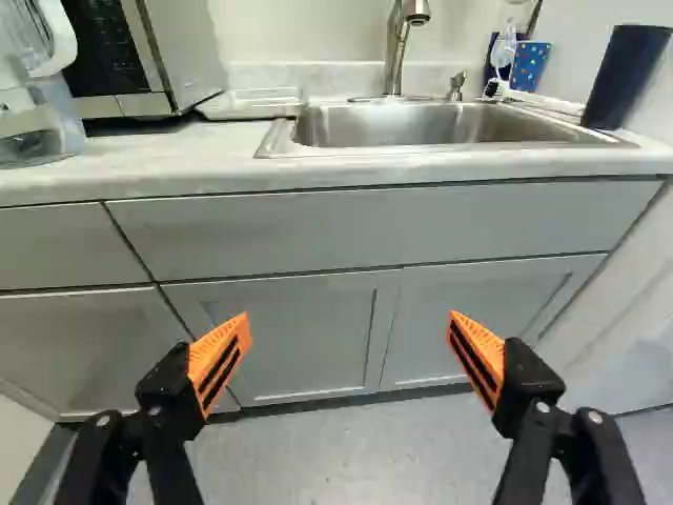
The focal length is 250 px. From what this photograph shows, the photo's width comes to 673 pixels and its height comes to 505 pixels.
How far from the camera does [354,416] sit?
2.742 ft

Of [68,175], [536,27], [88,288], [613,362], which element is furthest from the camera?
[536,27]

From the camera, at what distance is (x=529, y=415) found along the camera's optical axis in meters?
0.101

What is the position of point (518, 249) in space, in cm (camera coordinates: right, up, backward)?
(33.5, 2.5, -48.5)

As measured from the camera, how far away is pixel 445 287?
1.744ft

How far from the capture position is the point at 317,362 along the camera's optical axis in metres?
0.673

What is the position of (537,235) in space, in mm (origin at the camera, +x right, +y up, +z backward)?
(359, 52, -468)

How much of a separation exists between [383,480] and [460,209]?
778 millimetres

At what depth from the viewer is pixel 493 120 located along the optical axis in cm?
68.9

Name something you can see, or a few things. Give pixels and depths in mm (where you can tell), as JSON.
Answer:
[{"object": "plain dark blue cup", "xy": [627, 76]}, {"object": "blue dotted cup", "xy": [528, 64], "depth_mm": 660}, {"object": "shallow white tray", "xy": [252, 102]}, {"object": "metal sink", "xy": [420, 126], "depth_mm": 750}]

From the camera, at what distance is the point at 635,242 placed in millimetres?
485

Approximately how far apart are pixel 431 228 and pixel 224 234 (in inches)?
13.35

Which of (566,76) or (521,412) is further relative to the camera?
(566,76)

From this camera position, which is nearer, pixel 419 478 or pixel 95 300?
pixel 95 300

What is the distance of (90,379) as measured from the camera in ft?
1.978

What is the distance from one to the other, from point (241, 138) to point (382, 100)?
19.00 inches

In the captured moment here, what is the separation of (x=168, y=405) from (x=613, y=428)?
180 millimetres

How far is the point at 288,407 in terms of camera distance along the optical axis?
85.2 centimetres
